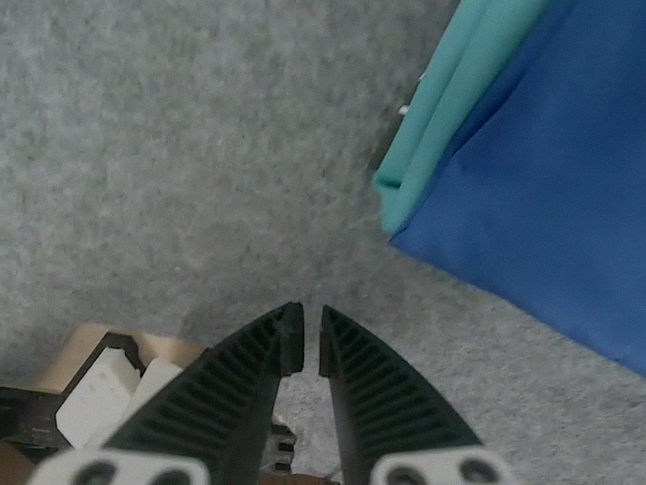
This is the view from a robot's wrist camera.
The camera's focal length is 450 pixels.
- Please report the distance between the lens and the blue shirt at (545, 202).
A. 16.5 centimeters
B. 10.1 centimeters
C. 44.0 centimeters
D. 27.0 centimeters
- A.
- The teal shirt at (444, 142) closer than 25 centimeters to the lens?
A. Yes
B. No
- A.
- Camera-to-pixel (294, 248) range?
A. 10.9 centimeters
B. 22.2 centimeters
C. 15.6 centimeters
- B.
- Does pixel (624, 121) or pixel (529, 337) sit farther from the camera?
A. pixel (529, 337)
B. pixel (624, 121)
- A.
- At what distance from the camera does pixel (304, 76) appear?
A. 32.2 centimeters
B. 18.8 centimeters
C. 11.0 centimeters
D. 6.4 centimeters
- B.
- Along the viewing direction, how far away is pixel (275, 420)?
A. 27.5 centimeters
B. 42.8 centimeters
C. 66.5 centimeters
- A.
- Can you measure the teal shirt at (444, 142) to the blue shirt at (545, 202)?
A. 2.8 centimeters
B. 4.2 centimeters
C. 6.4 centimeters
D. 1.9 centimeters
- B.
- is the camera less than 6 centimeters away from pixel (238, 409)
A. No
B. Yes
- A.
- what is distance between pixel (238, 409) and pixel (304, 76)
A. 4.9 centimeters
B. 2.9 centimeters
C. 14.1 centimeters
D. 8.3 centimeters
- C.
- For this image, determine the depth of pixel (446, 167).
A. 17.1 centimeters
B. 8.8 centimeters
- A.
